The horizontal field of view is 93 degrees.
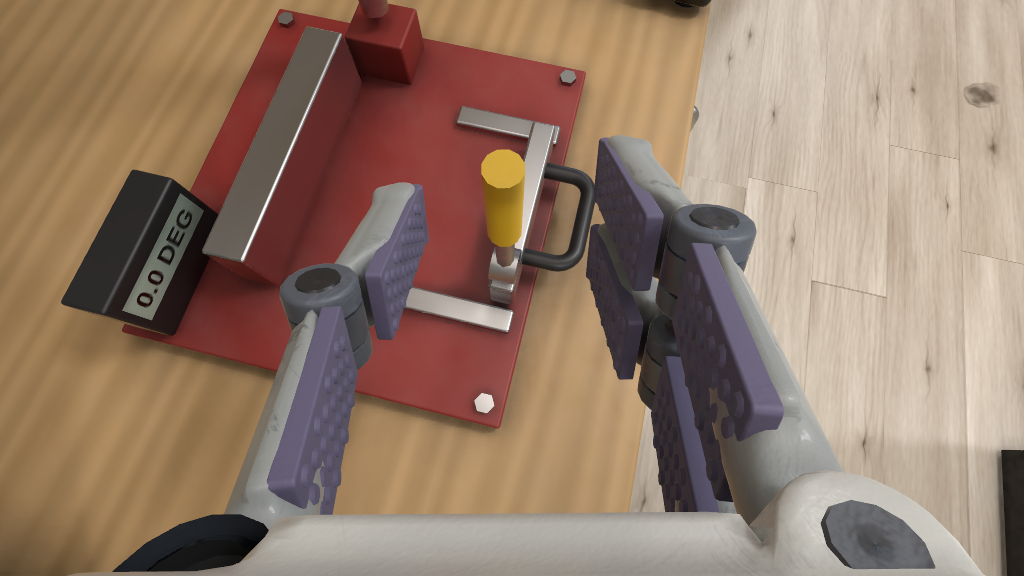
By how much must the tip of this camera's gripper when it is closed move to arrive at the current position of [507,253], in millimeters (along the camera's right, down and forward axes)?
(-1, -5, 112)

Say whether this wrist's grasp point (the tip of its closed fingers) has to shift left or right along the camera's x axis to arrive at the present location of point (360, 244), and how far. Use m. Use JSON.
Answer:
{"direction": "left", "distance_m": 0.033}

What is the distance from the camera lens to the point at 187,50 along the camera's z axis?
0.38m

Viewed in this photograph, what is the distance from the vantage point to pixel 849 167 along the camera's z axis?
4.511ft

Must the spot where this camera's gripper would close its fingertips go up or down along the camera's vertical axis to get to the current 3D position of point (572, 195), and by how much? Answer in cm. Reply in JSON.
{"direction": "up", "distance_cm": 5.2}

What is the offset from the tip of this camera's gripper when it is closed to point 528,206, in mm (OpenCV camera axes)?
(11, -36, 161)

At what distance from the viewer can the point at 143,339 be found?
12.27 inches

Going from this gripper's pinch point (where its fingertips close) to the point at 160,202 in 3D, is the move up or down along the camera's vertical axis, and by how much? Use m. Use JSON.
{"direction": "up", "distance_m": 0.034}

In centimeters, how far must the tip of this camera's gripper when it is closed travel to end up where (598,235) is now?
2.8

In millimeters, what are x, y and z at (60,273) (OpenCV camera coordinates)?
(-300, -10, 324)

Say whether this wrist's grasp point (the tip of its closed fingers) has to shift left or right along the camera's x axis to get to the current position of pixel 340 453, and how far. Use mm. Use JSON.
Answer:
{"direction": "left", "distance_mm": 27}

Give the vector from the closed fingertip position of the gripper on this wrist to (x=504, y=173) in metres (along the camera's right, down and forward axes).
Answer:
(-0.002, -0.028, 0.044)

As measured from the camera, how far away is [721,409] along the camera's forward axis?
0.204 feet

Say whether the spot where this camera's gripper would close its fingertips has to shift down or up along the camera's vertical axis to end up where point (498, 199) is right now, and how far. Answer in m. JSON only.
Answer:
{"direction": "up", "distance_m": 0.020}

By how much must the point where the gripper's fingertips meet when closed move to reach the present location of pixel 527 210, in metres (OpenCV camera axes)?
(0.010, -0.034, 0.161)

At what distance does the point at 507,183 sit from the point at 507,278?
96 millimetres

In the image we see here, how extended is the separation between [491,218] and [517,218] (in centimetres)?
1.1

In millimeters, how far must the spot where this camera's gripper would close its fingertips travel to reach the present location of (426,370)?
182

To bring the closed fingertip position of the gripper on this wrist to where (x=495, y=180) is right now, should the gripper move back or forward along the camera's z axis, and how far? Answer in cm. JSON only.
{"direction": "forward", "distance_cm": 4.3}

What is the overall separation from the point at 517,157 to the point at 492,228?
0.134 feet
